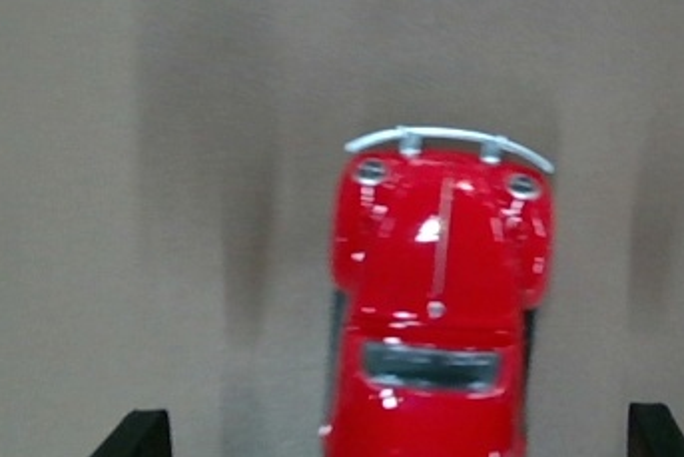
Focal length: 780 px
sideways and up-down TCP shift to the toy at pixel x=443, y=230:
0.009 meters to the right / 0.044 meters up
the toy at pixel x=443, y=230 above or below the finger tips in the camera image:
above
